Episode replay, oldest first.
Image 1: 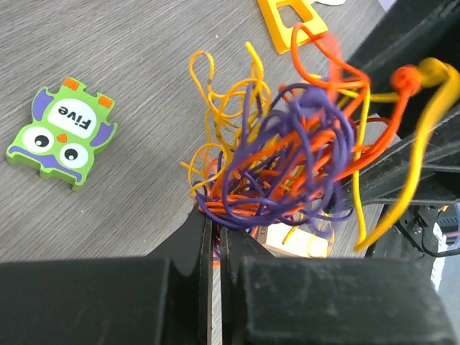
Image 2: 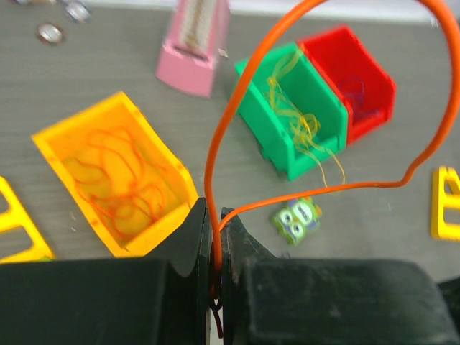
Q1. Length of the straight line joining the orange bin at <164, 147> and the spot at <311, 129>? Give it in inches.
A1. 10.2in

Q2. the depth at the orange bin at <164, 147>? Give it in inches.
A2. 14.8in

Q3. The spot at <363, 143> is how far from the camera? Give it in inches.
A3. 21.8in

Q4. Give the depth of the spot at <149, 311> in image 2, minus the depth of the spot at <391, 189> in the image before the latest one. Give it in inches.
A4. -4.0in

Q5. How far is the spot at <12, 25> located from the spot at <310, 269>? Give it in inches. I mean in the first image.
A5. 10.9in

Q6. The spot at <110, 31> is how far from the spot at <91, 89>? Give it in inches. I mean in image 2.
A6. 4.7in

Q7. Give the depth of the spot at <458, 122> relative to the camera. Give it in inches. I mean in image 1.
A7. 4.4in

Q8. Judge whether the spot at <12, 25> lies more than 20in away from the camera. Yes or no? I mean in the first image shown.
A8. no

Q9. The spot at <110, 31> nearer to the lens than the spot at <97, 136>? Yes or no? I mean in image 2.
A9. no

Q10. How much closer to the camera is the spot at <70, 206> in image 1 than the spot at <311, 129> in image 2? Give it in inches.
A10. 12.0in

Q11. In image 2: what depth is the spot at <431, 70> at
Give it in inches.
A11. 26.4in

